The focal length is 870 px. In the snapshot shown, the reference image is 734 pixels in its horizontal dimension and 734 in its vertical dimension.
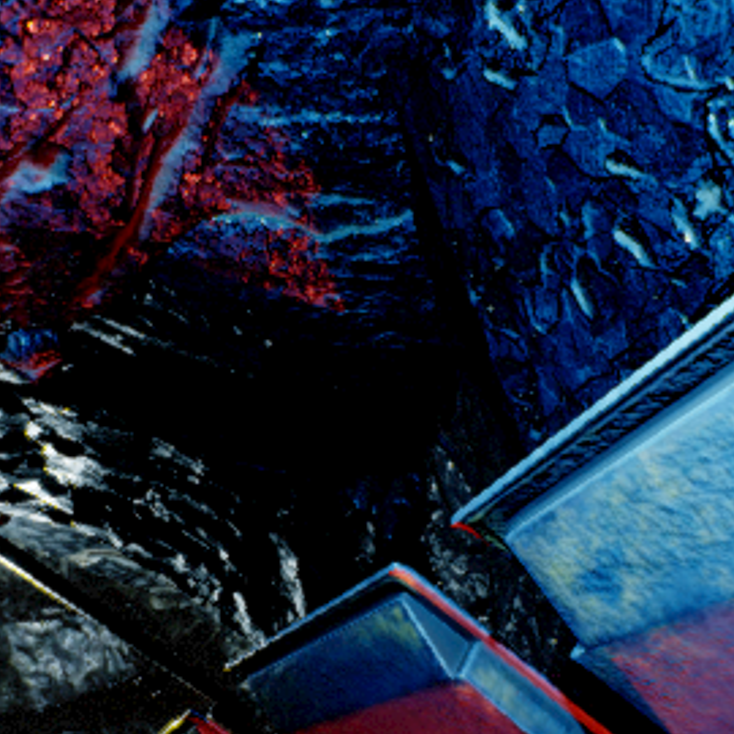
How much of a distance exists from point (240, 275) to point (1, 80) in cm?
97

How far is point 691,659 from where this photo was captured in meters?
1.73

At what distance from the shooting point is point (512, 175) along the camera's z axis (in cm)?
184

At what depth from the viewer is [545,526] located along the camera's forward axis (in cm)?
186

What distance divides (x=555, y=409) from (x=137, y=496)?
3.85m

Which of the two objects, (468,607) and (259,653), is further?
(468,607)

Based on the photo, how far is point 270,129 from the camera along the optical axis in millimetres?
2671

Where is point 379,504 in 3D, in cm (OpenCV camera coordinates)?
(5, 76, 466)

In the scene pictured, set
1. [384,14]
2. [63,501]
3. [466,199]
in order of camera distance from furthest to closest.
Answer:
[63,501]
[384,14]
[466,199]

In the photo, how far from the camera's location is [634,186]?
161 cm

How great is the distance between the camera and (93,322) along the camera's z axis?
3.25 m

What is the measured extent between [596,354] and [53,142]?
1.56m

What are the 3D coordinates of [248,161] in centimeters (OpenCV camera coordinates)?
(-38, -60, 273)

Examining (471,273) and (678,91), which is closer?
(678,91)

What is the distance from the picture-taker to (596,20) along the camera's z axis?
5.18ft

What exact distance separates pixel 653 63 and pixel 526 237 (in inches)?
16.7

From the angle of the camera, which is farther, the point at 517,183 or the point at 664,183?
the point at 517,183

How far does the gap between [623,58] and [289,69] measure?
1.25 metres

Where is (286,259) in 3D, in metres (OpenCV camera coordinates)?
(-0.28, -0.33, 2.93)

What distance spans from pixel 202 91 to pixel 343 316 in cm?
91

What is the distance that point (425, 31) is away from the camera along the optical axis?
1.91m

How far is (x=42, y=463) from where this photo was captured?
17.1ft

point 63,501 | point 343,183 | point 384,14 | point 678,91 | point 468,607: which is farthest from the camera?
point 63,501
